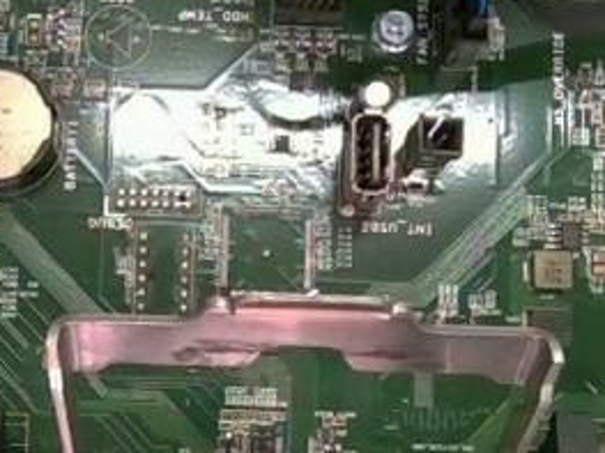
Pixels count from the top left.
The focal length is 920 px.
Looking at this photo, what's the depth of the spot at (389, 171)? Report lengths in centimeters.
I'd say 16.1 centimeters.
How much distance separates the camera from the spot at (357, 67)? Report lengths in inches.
6.9 inches, roughly.
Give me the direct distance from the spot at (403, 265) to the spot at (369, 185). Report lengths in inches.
~0.7 inches
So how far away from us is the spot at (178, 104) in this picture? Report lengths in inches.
About 6.7 inches.
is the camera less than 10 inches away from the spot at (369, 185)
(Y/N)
Y
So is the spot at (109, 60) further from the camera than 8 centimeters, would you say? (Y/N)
Y
